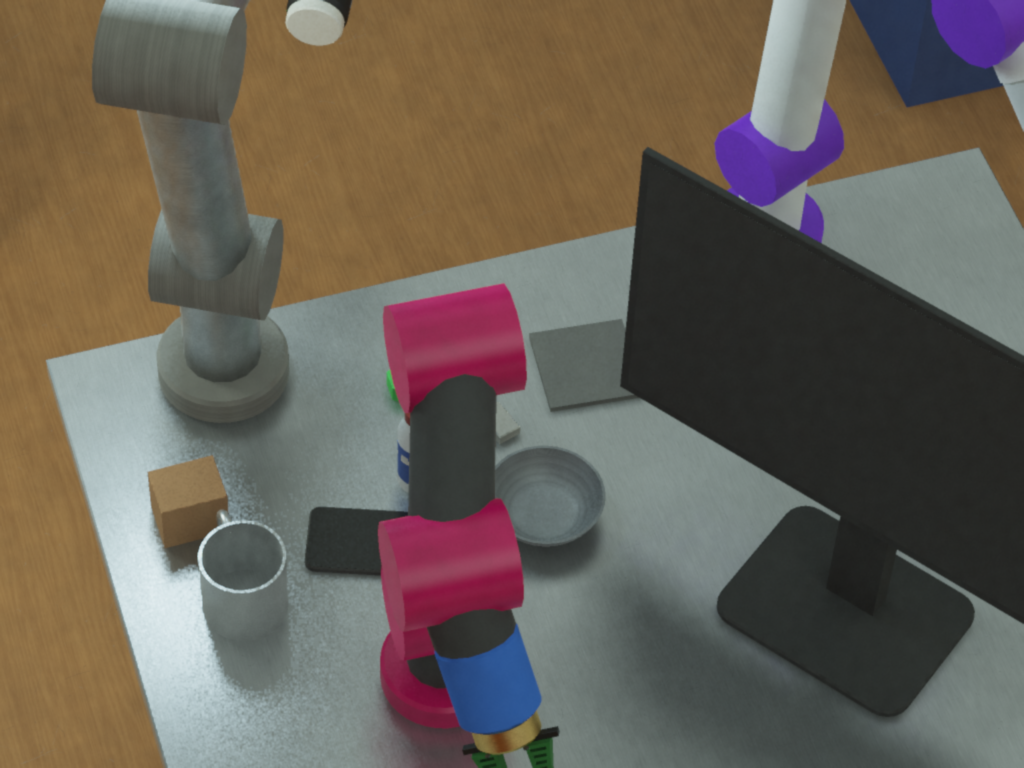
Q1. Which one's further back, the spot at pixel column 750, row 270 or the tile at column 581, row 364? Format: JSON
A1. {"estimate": "tile at column 581, row 364"}

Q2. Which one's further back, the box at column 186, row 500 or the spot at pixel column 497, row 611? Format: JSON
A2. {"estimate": "box at column 186, row 500"}

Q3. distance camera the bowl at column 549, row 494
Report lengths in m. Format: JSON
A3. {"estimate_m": 3.21}

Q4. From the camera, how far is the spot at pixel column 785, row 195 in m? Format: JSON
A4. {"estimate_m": 3.32}

